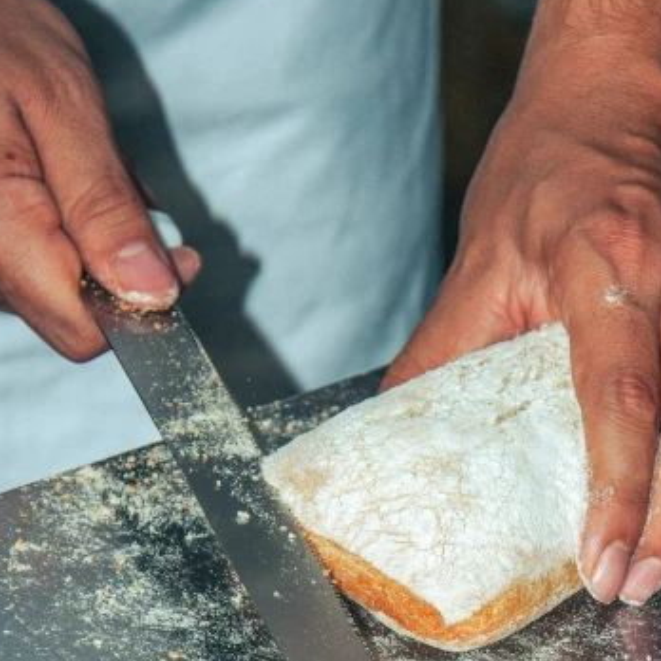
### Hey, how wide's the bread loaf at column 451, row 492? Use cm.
9.0 centimeters

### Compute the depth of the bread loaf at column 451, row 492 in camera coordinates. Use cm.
62.9 centimeters

